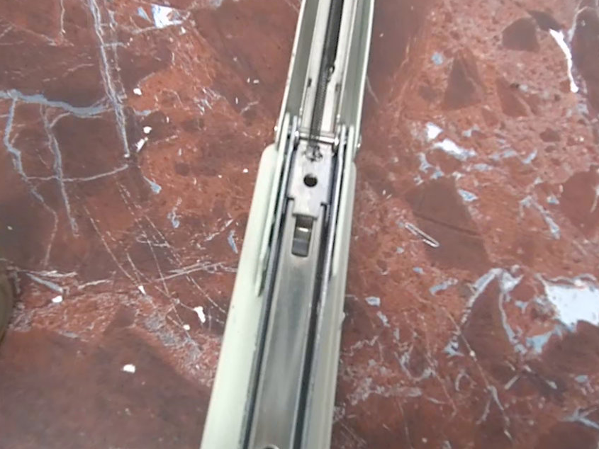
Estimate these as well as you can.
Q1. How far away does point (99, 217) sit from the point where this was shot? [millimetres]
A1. 153

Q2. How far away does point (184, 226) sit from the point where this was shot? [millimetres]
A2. 155

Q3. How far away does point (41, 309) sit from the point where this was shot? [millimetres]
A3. 139

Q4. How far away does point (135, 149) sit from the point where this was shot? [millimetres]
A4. 164

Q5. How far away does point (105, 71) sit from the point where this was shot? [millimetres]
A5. 174

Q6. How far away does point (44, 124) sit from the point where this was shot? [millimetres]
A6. 163

